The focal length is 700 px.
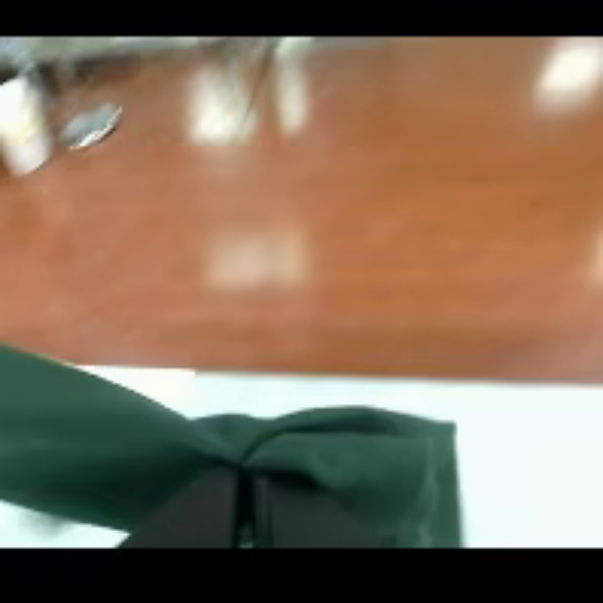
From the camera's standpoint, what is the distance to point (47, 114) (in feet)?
4.529

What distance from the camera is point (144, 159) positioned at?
1.213 meters

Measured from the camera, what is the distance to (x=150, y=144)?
1.244m

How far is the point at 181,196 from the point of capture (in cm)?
111.8

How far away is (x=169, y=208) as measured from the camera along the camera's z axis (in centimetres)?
109.9

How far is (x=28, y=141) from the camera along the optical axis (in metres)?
1.299

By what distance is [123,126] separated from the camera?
1.306 metres

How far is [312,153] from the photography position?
1.128 metres
